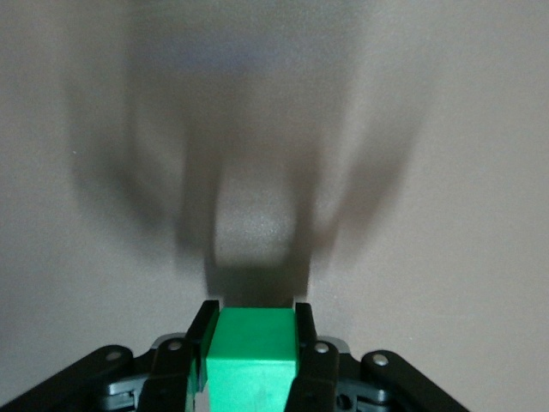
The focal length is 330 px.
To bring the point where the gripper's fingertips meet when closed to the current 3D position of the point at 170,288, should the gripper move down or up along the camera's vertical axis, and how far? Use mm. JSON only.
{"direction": "up", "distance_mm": 23}

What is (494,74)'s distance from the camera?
12.3 cm

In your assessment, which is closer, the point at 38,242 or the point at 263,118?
the point at 263,118

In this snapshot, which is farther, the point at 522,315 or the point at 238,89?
the point at 522,315

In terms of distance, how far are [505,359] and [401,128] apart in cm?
13.9

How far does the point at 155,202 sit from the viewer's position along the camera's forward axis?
14.6 cm

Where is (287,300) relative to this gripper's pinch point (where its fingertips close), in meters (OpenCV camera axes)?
(0.016, -0.017, 0.001)

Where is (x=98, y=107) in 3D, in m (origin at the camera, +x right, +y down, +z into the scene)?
(-0.071, -0.040, 0.130)

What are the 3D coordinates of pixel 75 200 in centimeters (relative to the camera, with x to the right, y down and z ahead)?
(-8.9, -0.4, 14.6)

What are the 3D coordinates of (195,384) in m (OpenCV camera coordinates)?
(-0.028, 0.060, 0.113)

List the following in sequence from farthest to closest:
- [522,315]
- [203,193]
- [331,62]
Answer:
1. [522,315]
2. [203,193]
3. [331,62]

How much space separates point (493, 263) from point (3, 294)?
240 millimetres

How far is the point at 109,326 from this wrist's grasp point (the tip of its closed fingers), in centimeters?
7.8

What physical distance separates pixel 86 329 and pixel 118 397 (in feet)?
0.28

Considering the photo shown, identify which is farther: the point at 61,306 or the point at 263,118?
the point at 61,306

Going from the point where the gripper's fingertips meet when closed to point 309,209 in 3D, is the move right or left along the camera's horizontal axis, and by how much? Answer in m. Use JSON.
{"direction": "right", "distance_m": 0.024}

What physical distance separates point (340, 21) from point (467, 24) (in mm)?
45

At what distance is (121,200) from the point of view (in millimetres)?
146

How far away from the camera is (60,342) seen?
0.18 m

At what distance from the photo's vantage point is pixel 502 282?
15.7cm

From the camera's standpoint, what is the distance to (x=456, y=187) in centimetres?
14.0

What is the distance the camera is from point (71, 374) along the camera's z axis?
0.10 m

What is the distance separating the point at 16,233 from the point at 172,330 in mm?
87

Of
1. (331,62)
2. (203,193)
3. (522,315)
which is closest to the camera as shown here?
(331,62)

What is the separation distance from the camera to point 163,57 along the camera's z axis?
0.404 feet

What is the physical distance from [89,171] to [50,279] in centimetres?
6.4

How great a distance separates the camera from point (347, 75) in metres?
0.12
